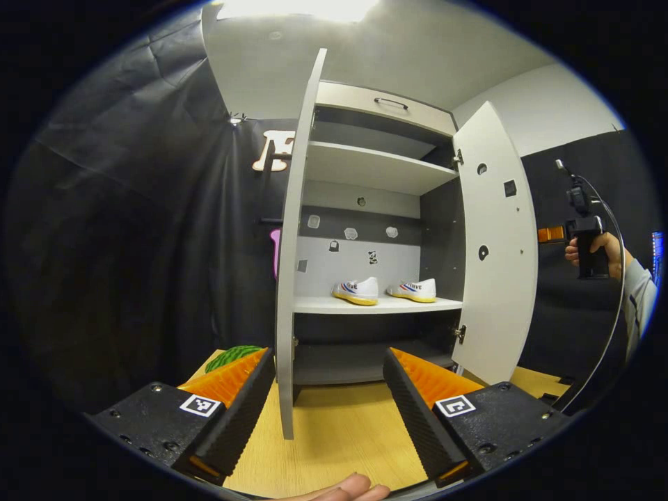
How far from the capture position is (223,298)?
90.4cm

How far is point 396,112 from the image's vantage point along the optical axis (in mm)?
573

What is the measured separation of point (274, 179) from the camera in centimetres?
97.7

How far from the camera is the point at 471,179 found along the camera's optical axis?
52.5cm

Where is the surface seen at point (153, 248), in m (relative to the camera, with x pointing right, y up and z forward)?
(-0.519, 0.007, 0.483)

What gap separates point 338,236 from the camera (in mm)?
777

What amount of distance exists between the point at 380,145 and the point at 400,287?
591 mm

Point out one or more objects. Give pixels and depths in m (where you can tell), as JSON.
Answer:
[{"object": "light wooden tabletop", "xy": [330, 431]}, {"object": "ceiling light", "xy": [296, 7]}, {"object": "pale wall", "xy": [538, 104]}, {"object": "open shoe cabinet", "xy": [372, 229], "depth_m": 0.797}]

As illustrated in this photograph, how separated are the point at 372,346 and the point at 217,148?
1.175 m

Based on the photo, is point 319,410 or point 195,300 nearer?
point 319,410

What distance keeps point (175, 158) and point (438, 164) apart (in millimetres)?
904

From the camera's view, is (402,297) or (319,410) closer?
(319,410)

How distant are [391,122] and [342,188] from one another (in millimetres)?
324

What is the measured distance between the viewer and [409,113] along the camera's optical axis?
580mm

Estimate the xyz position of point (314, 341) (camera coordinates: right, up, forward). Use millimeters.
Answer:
(-64, -339, 673)

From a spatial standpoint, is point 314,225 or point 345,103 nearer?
point 345,103

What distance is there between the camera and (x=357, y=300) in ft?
1.722

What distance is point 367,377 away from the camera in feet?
1.427
